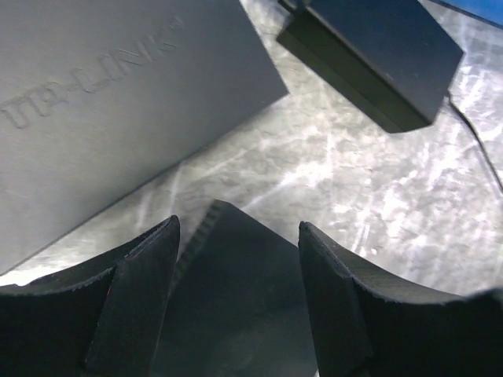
The horizontal offset in the image from the tool tip to the black switch box seen at x=381, y=51 is 7.7 centimeters right.
Ignoring sideways offset, the black switch box seen at x=381, y=51 is ahead of the fingertips along the gripper's axis by 8.6 centimeters.
